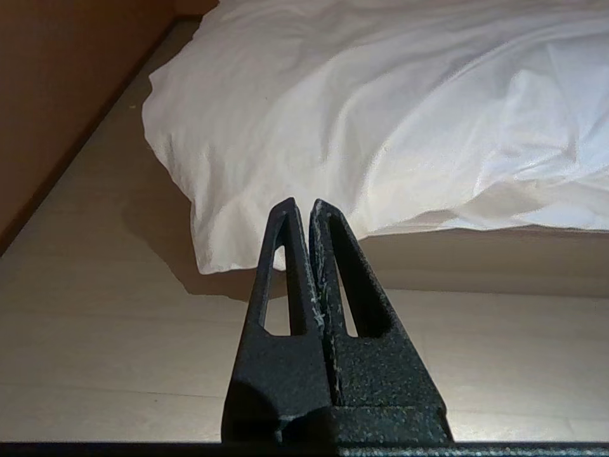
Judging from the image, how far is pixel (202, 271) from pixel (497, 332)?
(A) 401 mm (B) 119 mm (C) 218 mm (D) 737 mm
D
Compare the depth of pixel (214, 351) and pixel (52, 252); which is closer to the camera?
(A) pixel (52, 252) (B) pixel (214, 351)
B
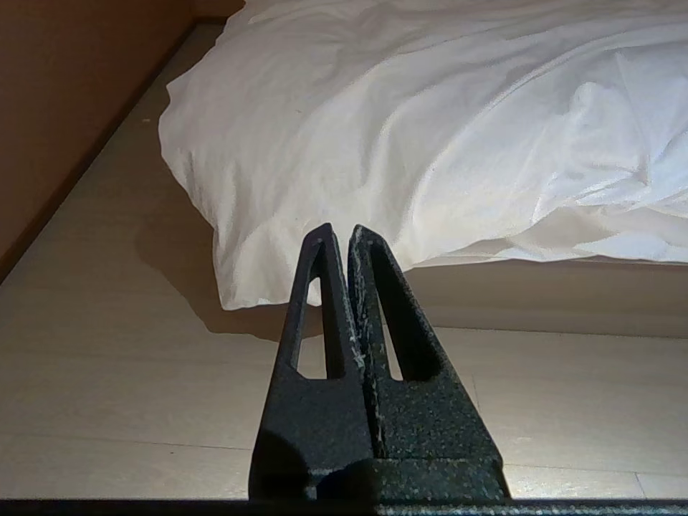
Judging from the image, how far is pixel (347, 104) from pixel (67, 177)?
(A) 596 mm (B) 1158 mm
B
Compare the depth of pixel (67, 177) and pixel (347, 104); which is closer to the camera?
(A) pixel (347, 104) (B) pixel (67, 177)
A
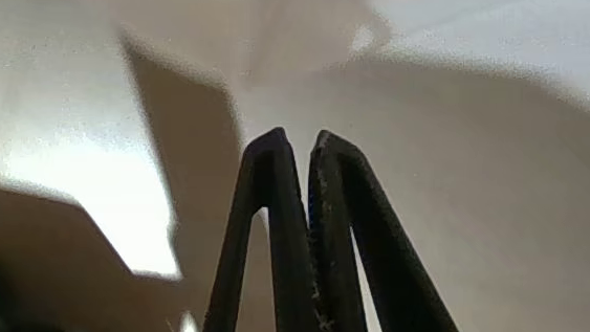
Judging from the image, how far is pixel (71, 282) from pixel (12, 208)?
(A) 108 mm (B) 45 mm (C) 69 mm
A
